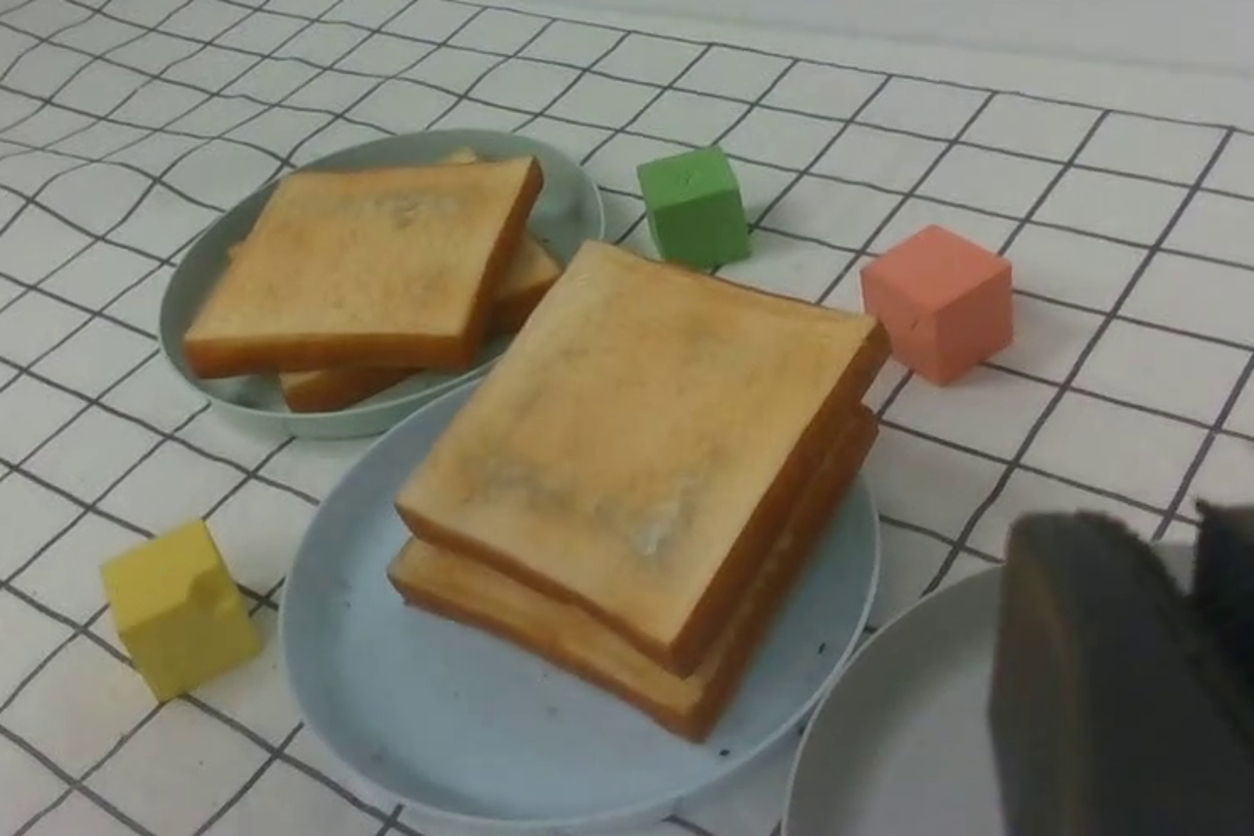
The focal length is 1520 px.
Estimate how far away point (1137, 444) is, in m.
0.479
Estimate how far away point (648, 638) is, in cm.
40.9
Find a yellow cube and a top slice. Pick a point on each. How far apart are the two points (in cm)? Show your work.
Yellow cube: pixel (191, 640), depth: about 47.6 cm
Top slice: pixel (610, 476), depth: about 44.9 cm
Gap in the image plane: about 14.0 cm
Depth gap = 47.6 - 44.9 = 2.7 cm
Distance = sqrt(gap in the image plane^2 + depth gap^2) = sqrt(14.0^2 + 2.7^2) = 14.3 cm
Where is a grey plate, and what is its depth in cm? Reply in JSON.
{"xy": [571, 211], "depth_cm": 63.2}
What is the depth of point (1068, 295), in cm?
54.1
